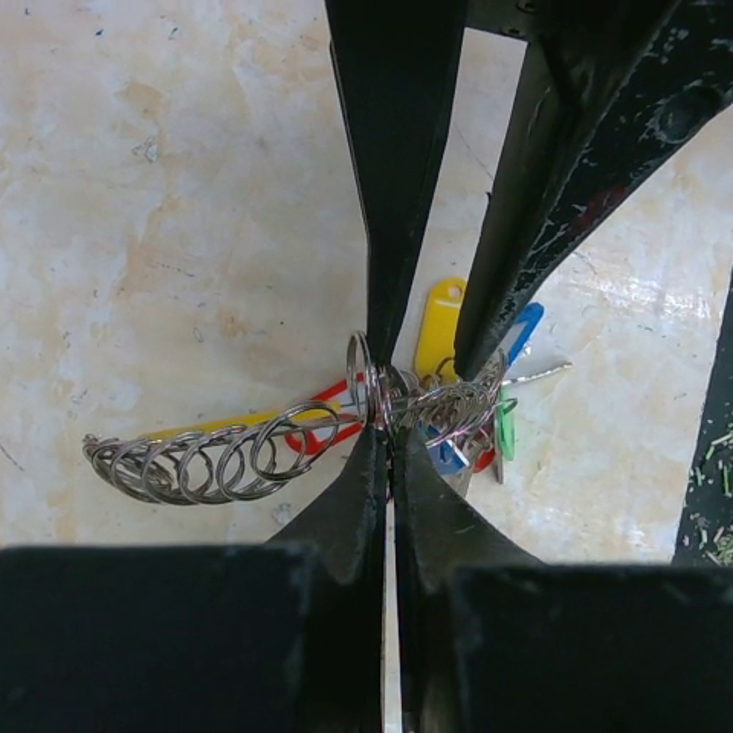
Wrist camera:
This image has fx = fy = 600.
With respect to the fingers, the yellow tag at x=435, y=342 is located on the right.
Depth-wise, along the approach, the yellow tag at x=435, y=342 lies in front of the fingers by 92 millimeters.
